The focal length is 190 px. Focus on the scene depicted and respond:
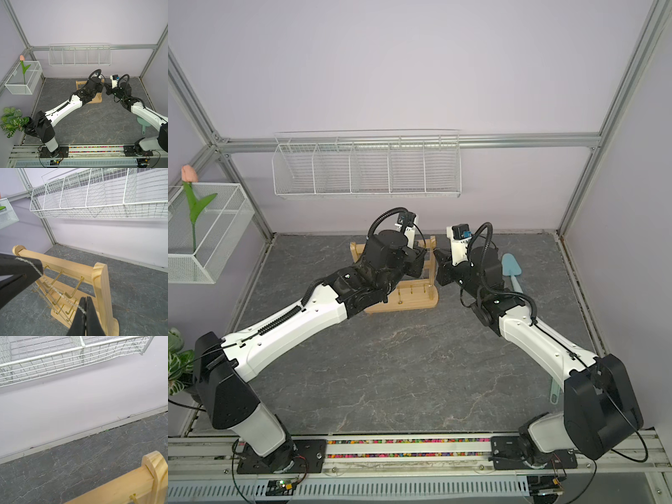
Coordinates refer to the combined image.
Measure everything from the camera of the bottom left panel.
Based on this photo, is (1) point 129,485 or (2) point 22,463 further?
(2) point 22,463

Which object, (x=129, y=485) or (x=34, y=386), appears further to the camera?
(x=34, y=386)

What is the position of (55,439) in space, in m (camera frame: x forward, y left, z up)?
(0.591, 0.078, -0.055)

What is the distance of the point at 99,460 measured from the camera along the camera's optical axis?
0.488 meters

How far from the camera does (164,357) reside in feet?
1.602

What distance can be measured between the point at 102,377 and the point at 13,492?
33.9cm

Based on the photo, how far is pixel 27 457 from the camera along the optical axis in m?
0.541

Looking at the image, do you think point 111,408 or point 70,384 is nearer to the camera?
point 70,384

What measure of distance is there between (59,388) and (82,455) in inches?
6.83

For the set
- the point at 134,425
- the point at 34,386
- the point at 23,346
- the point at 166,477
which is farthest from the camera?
the point at 134,425

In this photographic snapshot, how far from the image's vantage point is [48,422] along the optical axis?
0.546 meters

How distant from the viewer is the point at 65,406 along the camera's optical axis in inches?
20.72

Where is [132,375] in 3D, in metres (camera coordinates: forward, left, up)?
(0.503, -0.137, 0.116)

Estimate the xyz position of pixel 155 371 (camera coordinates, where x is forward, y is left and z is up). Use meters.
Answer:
(0.509, -0.205, 0.130)

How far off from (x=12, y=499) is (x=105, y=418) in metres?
0.308

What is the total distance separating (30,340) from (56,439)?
0.278 m

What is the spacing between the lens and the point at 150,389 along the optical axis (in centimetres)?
54.5

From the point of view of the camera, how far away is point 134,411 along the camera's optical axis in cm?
58.8

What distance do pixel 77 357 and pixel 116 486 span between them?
18.8 cm

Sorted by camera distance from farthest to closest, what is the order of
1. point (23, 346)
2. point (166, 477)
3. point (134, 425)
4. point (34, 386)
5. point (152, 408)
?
point (152, 408)
point (134, 425)
point (34, 386)
point (23, 346)
point (166, 477)

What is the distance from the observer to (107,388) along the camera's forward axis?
1.685 feet

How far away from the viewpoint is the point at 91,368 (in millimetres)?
471

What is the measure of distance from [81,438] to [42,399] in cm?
14.5
